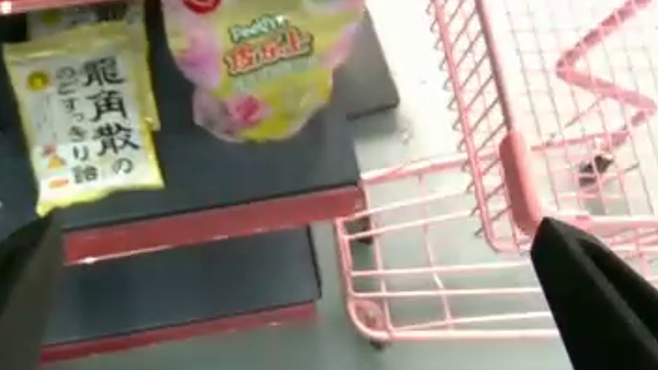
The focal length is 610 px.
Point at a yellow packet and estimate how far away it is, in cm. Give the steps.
Location: (77, 70)
Edge pixels: (67, 28), (104, 194)
Size in pixels = sqrt((104 - 67)**2 + (194 - 28)**2) = 170 px
Real size ~ 18.3 cm
Depth = focal length * real size / size in pixels = 610 * 18.3 / 170 = 65.7 cm
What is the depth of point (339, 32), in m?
0.547
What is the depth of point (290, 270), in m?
1.045
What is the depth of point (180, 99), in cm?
68.5
